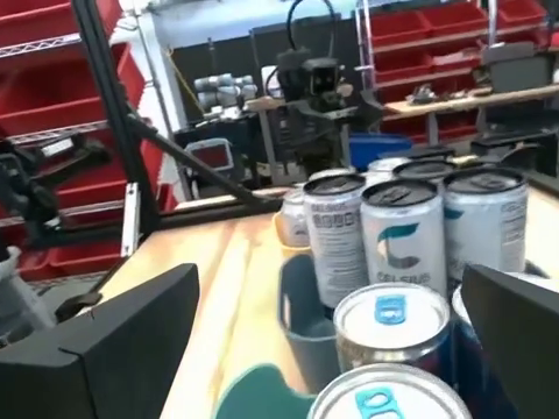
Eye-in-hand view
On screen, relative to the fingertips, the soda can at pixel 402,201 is higher.
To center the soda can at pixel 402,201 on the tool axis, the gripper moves 2 inches right and 1 inch down.
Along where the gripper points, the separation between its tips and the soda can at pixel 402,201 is 6 inches.
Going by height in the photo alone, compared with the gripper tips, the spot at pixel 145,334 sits lower.
